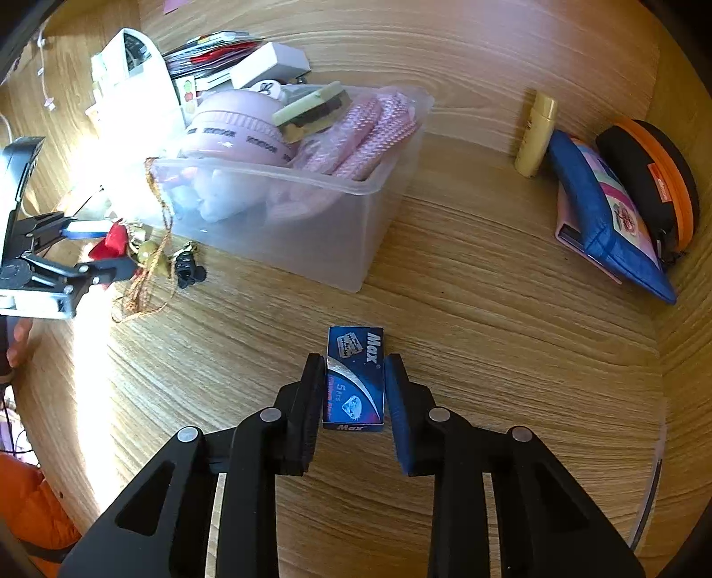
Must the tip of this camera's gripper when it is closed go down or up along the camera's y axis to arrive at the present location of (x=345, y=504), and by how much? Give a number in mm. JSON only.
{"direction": "down", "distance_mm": 53}

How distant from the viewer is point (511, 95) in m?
0.208

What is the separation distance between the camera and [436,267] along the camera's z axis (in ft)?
0.543

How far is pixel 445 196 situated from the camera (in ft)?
0.688

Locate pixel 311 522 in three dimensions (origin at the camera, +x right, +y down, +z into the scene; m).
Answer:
(-0.017, 0.097, 0.088)

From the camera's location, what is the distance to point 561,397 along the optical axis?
11.3 cm

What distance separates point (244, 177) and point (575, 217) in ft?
0.755

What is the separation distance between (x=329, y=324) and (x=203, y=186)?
10.1 centimetres

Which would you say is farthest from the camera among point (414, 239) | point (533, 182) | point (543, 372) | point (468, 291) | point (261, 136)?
point (533, 182)

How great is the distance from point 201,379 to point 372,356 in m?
0.090

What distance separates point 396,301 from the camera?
152 mm

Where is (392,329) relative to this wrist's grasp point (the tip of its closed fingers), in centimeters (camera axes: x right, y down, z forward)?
(2.0, -1.9, 1.3)

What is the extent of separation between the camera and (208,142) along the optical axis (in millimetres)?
92

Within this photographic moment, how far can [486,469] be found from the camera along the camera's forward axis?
61 millimetres

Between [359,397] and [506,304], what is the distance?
10.5 centimetres

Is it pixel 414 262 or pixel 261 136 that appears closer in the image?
pixel 261 136

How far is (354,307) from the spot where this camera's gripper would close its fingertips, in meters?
0.037

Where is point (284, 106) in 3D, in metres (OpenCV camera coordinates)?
(-0.031, -0.088, 0.103)

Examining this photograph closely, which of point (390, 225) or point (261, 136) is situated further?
point (390, 225)

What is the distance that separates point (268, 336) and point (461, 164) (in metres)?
0.245

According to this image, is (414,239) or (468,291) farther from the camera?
(414,239)

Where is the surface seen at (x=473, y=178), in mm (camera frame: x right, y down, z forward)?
(118, -114, 229)

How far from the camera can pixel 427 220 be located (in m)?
0.191

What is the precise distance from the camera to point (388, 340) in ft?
0.453

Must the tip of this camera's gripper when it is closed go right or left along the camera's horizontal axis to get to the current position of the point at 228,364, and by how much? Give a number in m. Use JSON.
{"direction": "left", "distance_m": 0.065}

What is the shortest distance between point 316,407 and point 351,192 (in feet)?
0.251

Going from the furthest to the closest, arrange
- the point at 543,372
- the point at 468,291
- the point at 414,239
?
1. the point at 414,239
2. the point at 468,291
3. the point at 543,372
